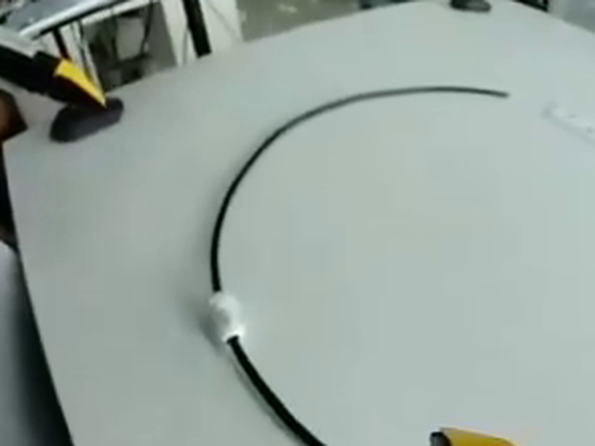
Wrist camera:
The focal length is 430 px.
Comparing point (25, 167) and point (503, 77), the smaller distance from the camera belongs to point (25, 167).
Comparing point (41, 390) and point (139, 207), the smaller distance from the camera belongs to point (41, 390).
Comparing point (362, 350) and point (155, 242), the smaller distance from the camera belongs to point (362, 350).
